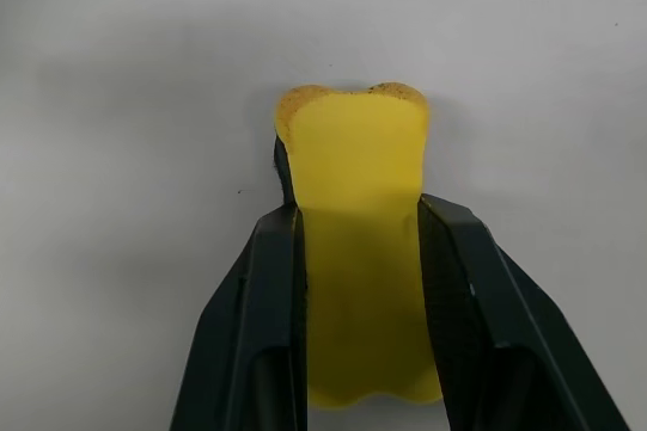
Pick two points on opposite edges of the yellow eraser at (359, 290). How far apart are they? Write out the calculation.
Physical span: about 6.1 cm
Edge pixels: (351, 93), (364, 397)
Apparent span = sqrt((364 - 351)^2 + (397 - 93)^2) = 304 px
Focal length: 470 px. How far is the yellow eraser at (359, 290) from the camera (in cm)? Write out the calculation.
Distance from the camera = focal length * physical span / apparent span = 470 * 6.1 / 304 = 9.4 cm
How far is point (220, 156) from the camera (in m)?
0.118
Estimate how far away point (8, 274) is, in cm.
10.7
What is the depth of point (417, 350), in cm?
8.8
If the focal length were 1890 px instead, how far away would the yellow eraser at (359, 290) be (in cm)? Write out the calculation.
Distance from the camera = focal length * physical span / apparent span = 1890 * 6.1 / 304 = 37.9 cm
